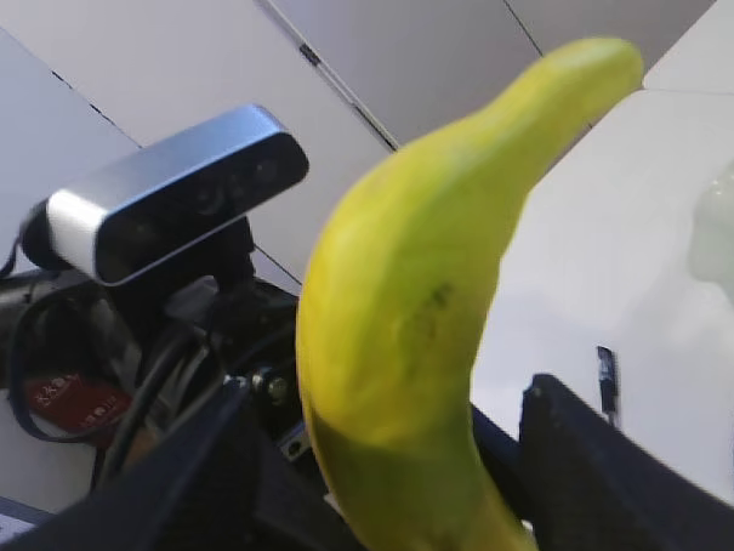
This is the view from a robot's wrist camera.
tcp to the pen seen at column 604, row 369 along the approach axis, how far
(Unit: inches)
~12.9 in
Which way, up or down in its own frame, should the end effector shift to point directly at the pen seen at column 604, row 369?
down
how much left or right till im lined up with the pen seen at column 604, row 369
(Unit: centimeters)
right by 19.5 cm
